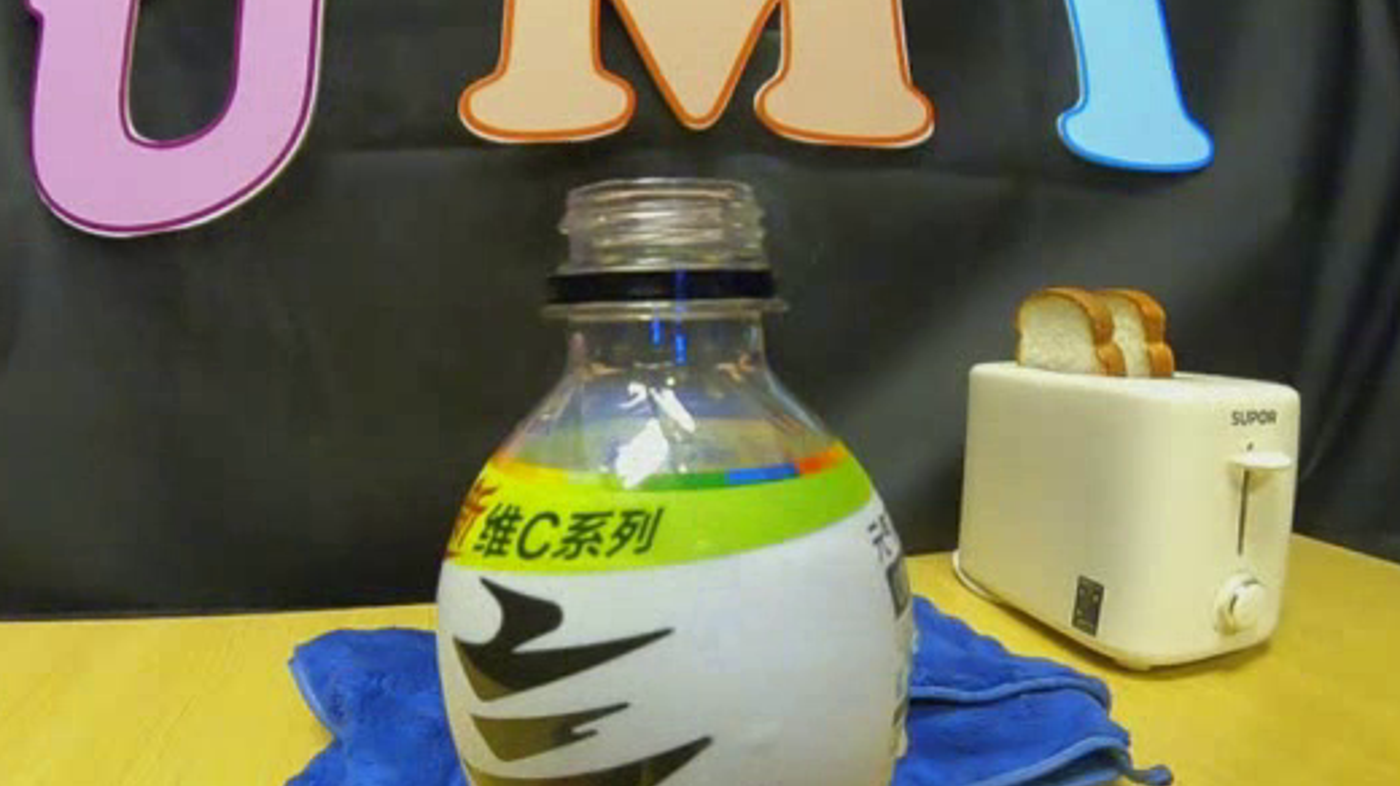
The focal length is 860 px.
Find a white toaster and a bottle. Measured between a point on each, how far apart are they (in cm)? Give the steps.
White toaster: at (1121, 469), depth ~ 40.1 cm
Bottle: at (666, 590), depth ~ 8.3 cm
Gap across the image ~ 22.1 cm
Depth gap = 40.1 - 8.3 = 31.8 cm
Straight-line distance = sqrt(gap across the image**2 + depth gap**2) = sqrt(22.1**2 + 31.8**2) = 38.7 cm
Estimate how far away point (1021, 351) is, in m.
0.519
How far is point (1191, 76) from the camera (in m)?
0.594
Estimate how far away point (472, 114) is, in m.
0.544
